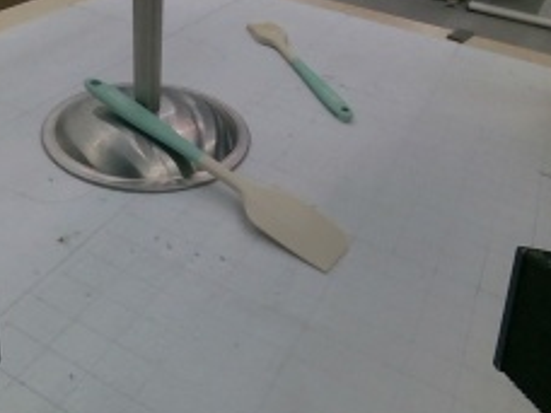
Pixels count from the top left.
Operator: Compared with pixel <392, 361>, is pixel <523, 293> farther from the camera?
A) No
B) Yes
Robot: A)
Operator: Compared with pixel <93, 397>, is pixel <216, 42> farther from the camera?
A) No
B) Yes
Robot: B)
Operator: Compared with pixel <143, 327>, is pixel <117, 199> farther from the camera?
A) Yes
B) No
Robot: A)
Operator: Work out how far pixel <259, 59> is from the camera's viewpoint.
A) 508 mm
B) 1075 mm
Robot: A)
